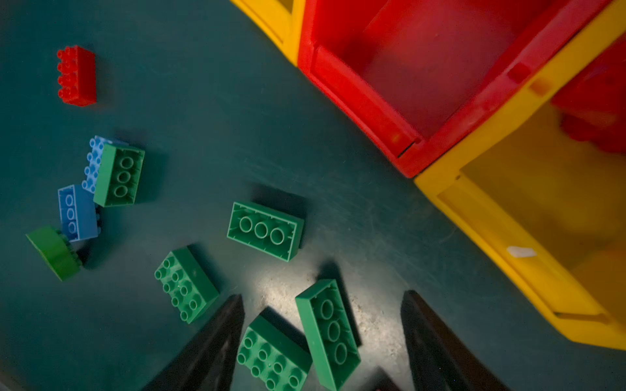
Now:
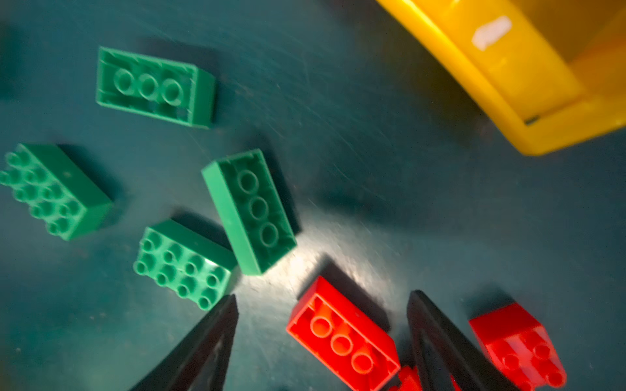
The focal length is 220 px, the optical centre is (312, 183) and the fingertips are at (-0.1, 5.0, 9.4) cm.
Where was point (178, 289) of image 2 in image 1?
[267, 382]
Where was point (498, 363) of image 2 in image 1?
out of view
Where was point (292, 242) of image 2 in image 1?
[357, 358]
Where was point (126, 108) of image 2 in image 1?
[246, 243]
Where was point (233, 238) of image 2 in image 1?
[315, 355]
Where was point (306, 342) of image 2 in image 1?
out of view
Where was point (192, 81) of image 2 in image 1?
[292, 232]
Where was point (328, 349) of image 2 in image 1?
out of view
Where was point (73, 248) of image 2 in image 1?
[190, 327]
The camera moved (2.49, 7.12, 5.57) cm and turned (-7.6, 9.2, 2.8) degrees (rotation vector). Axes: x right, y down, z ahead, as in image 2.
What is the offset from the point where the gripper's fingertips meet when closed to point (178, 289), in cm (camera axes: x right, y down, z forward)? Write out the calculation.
Match in image 1: (267, 382)
Lens distortion: small
With the camera's turn undone = (267, 382) rotated by (7.6, -9.2, -2.8) degrees = (244, 343)
Disparity in x = 244 - 178 = 66 px
Pixels from centre = 244 - 312 = -68 px
Depth = (focal length * move right - pixels from centre * move ahead) / disparity = (220 * 2.49 - (-68) * 5.57) / 66 = (547.8 - (-378.76)) / 66 = 926.56 / 66 = 14.0 cm
Right of the camera ~ -8.6 cm
Down from the camera ~ 6.4 cm
From the fingertips = (right, down, depth) - fingertips = (-8.6, 6.4, 14.0) - (-0.1, 5.0, 9.4) = (-8.5, 1.4, 4.6) cm
If I closed now, would that point be between the fingertips? no
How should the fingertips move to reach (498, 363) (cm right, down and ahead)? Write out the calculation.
Match in image 1: out of view, so can't triangulate
Depth by eye ~ 12.7 cm
Right of the camera ~ 10.8 cm
Down from the camera ~ 9.8 cm
From the fingertips = (right, down, depth) - fingertips = (10.8, 9.8, 12.7) - (-0.1, 5.0, 9.4) = (10.9, 4.8, 3.3) cm
If I closed now, would that point be between the fingertips? no
